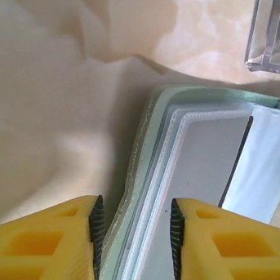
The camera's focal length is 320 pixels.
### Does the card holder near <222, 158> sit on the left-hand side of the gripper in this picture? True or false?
False.

